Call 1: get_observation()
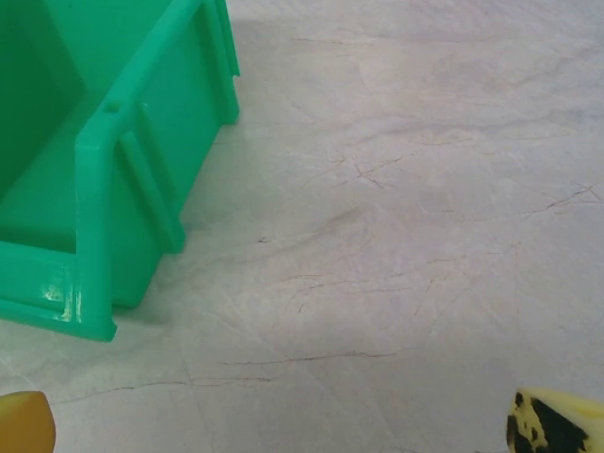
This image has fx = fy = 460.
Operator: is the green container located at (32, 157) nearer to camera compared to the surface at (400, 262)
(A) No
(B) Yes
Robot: A
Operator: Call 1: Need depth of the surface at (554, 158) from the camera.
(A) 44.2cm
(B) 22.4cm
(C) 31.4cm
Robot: B
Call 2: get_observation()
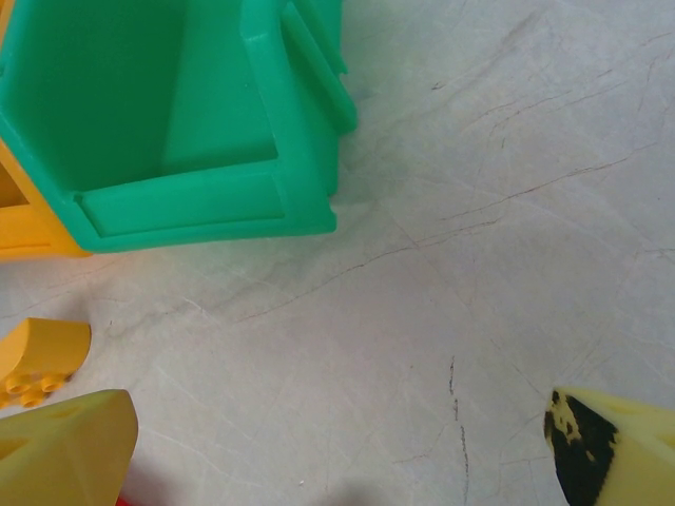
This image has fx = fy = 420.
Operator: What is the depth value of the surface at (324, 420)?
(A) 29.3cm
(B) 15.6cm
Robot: B
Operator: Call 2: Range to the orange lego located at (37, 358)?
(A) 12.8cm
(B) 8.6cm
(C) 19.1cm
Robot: C
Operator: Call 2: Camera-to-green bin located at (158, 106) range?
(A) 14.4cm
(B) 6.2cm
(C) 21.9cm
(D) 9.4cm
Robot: C
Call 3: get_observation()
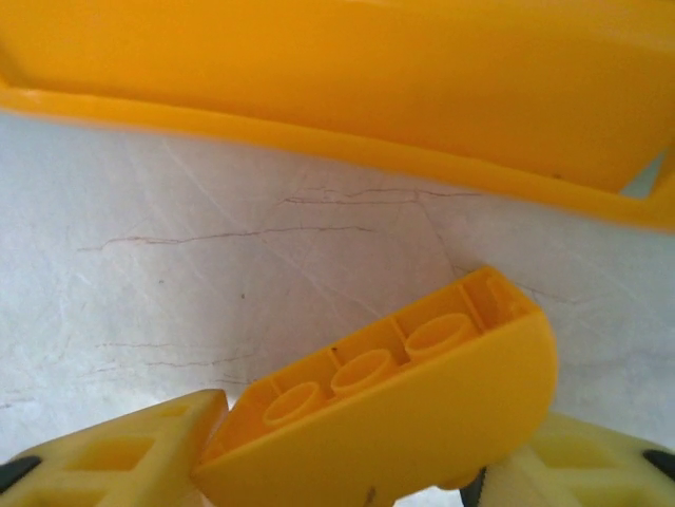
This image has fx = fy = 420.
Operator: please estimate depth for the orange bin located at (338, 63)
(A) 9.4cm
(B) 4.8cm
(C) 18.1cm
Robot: B
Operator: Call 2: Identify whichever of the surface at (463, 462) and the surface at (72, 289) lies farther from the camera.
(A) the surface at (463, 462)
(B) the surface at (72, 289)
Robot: B
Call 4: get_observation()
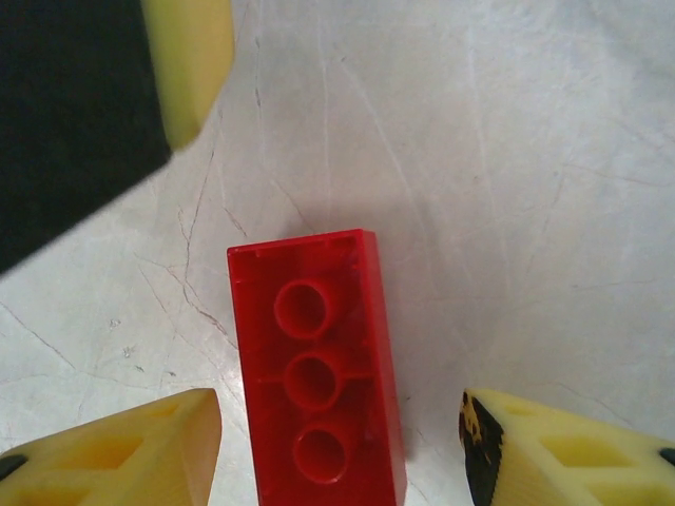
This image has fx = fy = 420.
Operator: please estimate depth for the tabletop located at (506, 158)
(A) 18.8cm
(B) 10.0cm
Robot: B
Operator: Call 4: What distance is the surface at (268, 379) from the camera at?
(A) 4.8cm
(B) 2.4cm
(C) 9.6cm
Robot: C
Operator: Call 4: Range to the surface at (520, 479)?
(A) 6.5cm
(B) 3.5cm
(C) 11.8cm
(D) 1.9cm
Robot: A
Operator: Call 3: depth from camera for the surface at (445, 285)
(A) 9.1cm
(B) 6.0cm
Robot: A
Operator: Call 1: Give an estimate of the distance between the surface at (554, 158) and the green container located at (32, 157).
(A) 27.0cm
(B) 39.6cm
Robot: A
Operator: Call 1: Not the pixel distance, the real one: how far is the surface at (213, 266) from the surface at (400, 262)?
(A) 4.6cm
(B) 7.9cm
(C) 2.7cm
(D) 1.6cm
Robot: B
